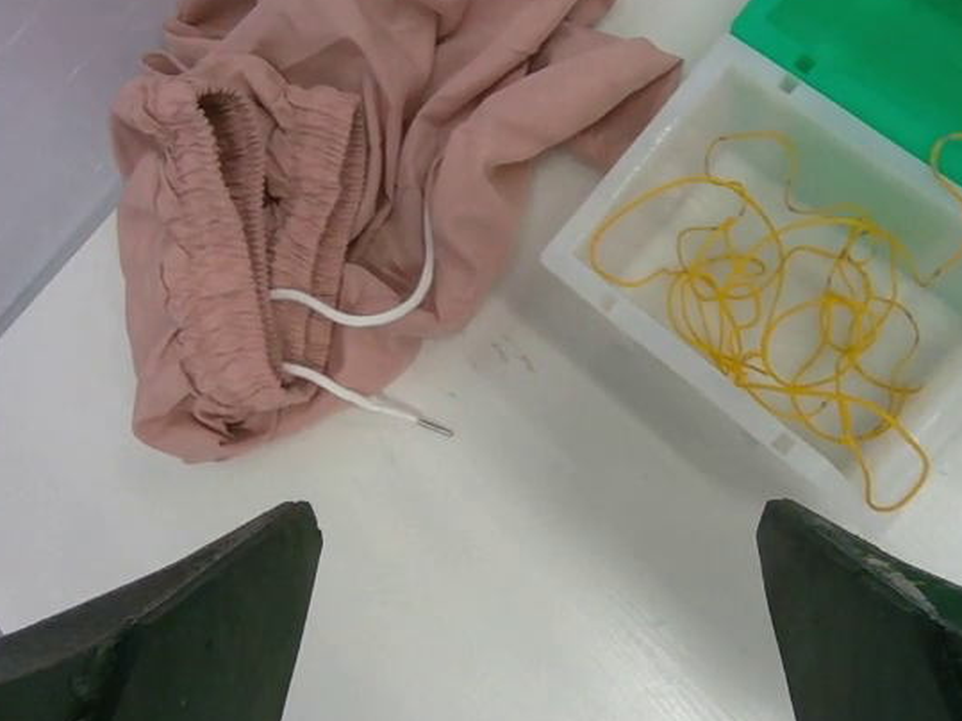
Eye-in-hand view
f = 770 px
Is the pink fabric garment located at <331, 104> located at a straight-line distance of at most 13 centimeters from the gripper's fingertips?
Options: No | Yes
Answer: No
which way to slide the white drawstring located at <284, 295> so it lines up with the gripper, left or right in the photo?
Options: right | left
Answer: right
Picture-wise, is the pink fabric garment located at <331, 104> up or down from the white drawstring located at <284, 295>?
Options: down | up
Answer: up
